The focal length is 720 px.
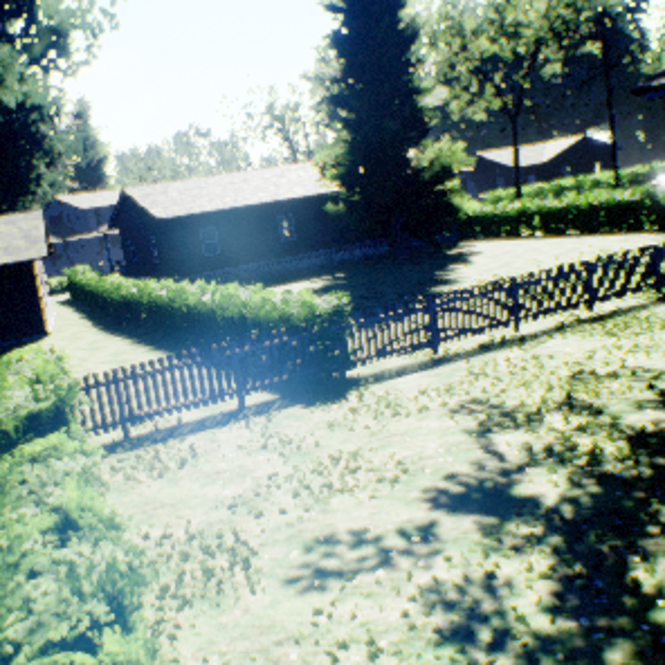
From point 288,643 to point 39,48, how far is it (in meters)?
24.3

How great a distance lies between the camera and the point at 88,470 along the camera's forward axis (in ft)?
21.4

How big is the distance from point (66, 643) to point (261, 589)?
3613mm

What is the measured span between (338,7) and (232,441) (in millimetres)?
33767

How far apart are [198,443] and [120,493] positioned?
7.31ft

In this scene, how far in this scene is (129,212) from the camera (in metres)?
44.7

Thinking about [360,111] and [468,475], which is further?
[360,111]

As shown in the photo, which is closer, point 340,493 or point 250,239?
point 340,493

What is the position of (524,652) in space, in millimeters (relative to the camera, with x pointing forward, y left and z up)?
(6301, -1526, -2636)

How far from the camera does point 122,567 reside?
4612mm

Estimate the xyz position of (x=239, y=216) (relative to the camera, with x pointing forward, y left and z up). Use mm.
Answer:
(41504, 5634, 6788)

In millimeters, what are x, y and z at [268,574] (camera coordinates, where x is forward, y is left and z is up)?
(7954, 751, -2655)

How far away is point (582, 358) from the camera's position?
15.4 meters

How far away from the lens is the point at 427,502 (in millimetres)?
9393

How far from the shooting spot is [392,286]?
31086 millimetres

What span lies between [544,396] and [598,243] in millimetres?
24832

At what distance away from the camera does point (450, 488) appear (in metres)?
9.74

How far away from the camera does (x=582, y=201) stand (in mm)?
41037

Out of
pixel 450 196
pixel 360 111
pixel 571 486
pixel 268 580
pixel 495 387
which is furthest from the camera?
pixel 450 196

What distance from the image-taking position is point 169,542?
8.96 m

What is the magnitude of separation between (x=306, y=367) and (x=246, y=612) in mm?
9202

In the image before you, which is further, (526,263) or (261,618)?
(526,263)

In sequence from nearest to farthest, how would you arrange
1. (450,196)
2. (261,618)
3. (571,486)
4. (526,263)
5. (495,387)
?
1. (261,618)
2. (571,486)
3. (495,387)
4. (526,263)
5. (450,196)
